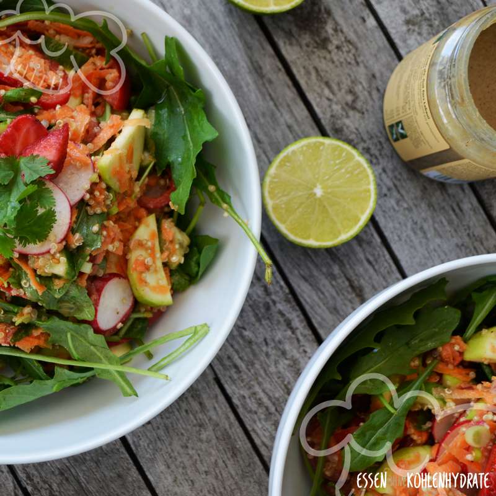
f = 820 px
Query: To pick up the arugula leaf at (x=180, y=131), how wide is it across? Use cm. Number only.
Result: 2.6
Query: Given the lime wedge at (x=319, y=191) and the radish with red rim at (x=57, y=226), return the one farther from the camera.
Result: lime wedge
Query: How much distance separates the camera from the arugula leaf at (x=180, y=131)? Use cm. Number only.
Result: 33.3
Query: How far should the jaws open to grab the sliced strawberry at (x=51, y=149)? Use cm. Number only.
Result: 1.5
